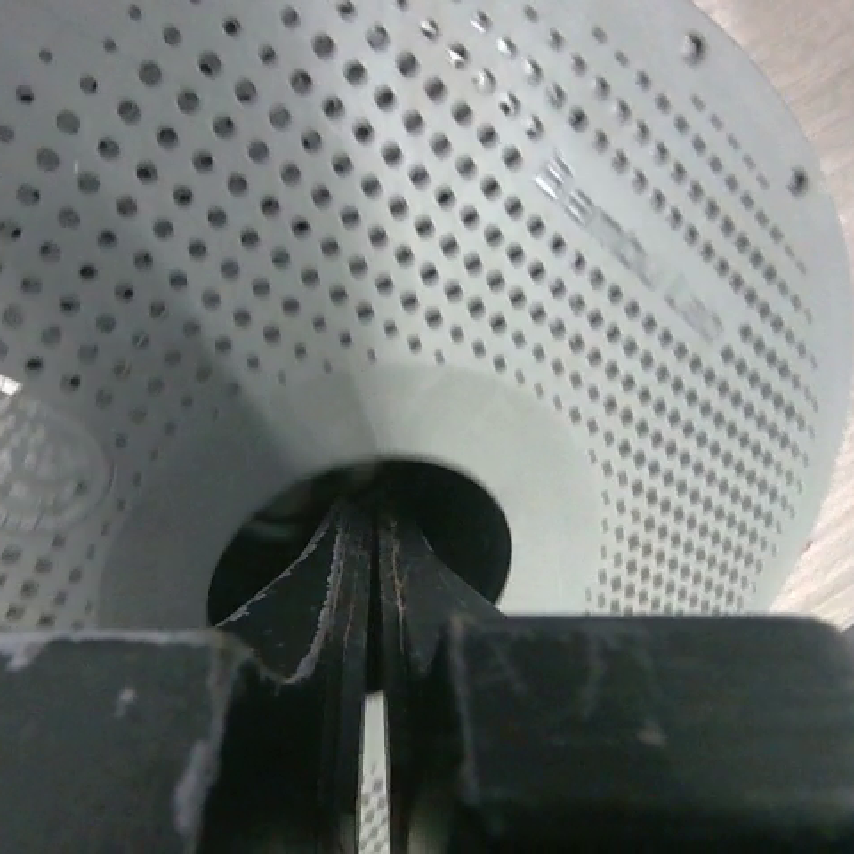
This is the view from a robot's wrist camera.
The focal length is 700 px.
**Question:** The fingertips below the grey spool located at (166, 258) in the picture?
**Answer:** Yes.

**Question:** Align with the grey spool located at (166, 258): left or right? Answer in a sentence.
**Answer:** It's left for the grey spool located at (166, 258).

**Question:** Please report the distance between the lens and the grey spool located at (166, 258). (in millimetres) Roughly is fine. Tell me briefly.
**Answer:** 84 millimeters or so.

